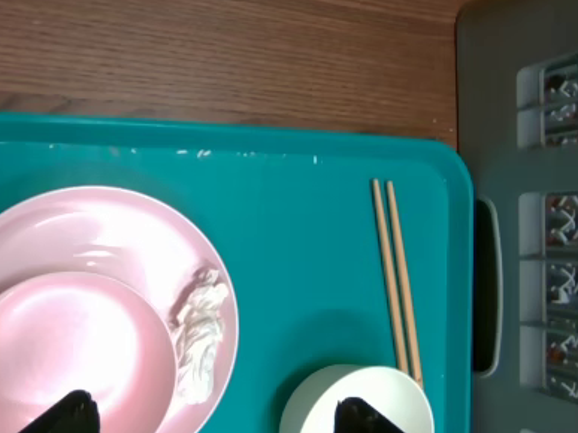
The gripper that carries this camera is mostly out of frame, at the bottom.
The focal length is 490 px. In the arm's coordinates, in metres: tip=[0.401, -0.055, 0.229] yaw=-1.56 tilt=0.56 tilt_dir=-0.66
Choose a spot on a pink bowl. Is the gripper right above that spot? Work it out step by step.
Pink bowl: at (69, 333)
Where the gripper would land: (85, 289)
Error right in the picture ≈ -0.009 m
Error up in the picture ≈ -0.028 m
Picture right, in the arm's axes = (cos(yaw), sin(yaw)) = (cos(-1.56), sin(-1.56)) = (0.011, -1.000)
Picture up, in the arm's axes = (-sin(yaw), cos(yaw)) = (1.000, 0.011)
Move = error right * picture right + error up * picture up = -0.009 * (0.011, -1.000) + (-0.028) * (1.000, 0.011) = (-0.028, 0.009) m
Goal = tip + move = (0.401, -0.055) + (-0.028, 0.009) = (0.373, -0.046) m
Length of the move = sqrt((-0.028)^2 + 0.009^2) = 0.029 m
Lined up (within 0.02 m)? 0.029 >= 0.02, so no
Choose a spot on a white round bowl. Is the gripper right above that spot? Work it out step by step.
White round bowl: at (377, 384)
Where the gripper would land: (85, 289)
Error right in the picture ≈ 0.196 m
Error up in the picture ≈ -0.069 m
Picture right, in the arm's axes = (cos(yaw), sin(yaw)) = (cos(-1.56), sin(-1.56)) = (0.011, -1.000)
Picture up, in the arm's axes = (-sin(yaw), cos(yaw)) = (1.000, 0.011)
Move = error right * picture right + error up * picture up = 0.196 * (0.011, -1.000) + (-0.069) * (1.000, 0.011) = (-0.067, -0.197) m
Goal = tip + move = (0.401, -0.055) + (-0.067, -0.197) = (0.334, -0.252) m
Length of the move = sqrt((-0.067)^2 + (-0.197)^2) = 0.208 m
Lined up (within 0.02 m)? 0.208 >= 0.02, so no
